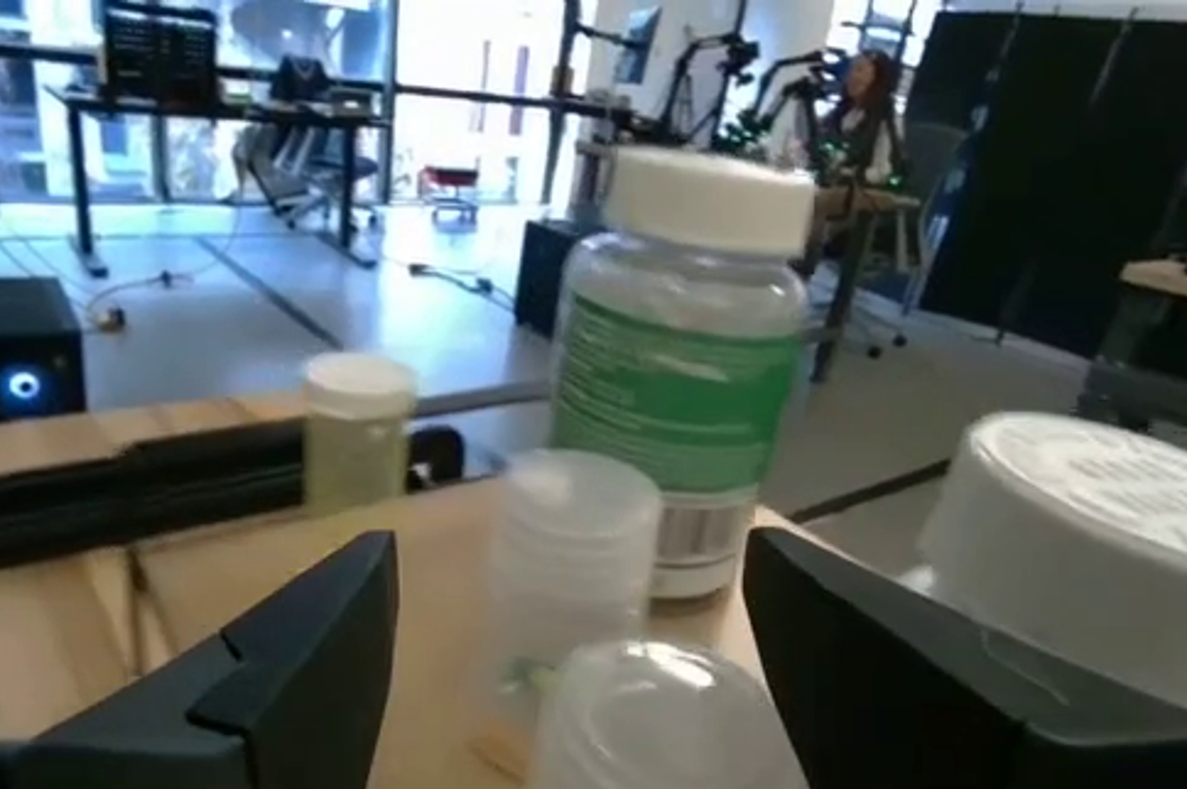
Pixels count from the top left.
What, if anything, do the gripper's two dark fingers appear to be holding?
Nothing clearly; they look open

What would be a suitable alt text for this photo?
Several lidded containers in front of a dark gripper in a bright, open workspace.

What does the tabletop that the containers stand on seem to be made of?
Light-coloured wood

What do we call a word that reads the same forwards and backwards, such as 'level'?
A word that reads the same in both directions is called a palindrome.

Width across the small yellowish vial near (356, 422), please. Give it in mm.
24 millimeters.

